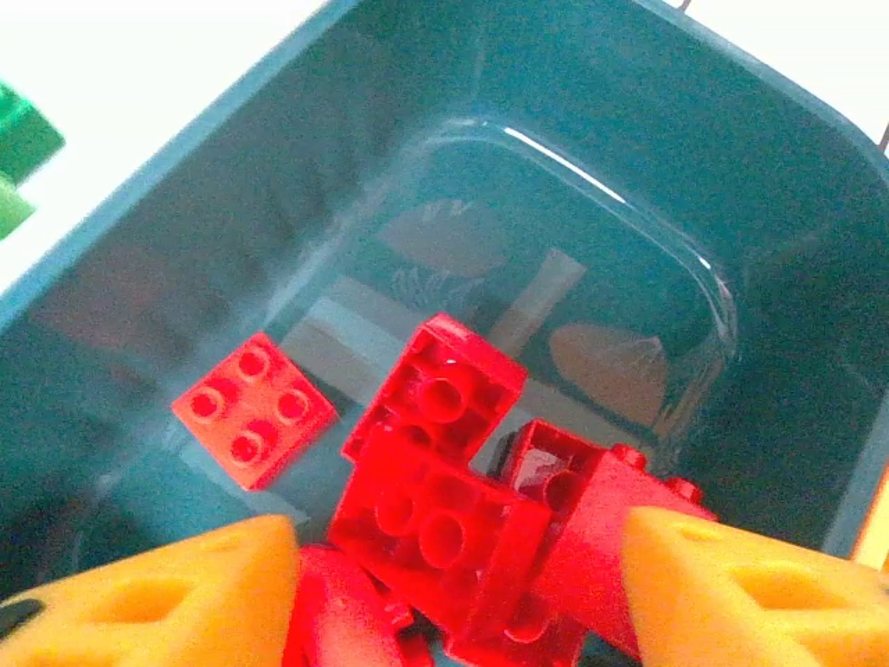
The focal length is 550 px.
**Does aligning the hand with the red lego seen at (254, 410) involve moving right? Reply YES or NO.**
NO

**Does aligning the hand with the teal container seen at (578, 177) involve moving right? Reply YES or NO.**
YES

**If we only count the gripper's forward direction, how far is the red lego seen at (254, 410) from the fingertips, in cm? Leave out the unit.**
5.6

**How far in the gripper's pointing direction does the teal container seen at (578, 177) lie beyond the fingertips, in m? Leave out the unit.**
0.133

